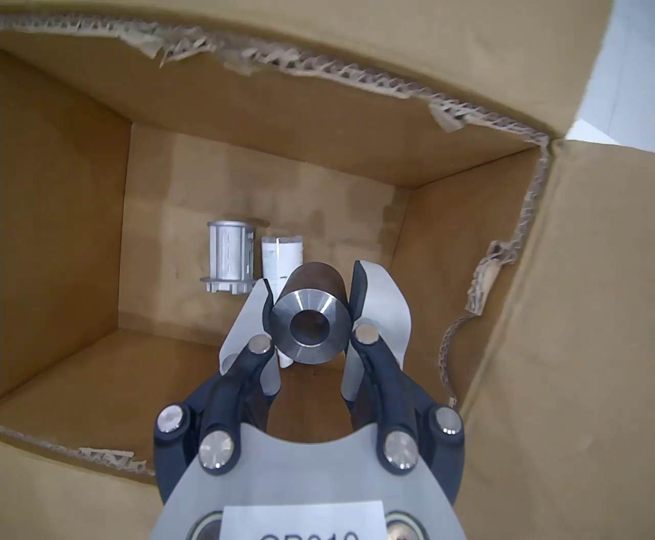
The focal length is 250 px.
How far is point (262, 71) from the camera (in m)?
0.111
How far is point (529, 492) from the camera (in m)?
0.123
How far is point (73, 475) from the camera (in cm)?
13.4
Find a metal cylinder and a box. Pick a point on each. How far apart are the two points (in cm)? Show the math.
Metal cylinder: at (231, 239), depth ≈ 21.9 cm
Box: at (137, 132), depth ≈ 22.8 cm
Difference in the image plane ≈ 14.3 cm
Depth difference = 22.8 − 21.9 = 0.9 cm
Total distance = √(difference in the image plane² + depth difference²) = √(14.3² + 0.9²) = 14.3 cm
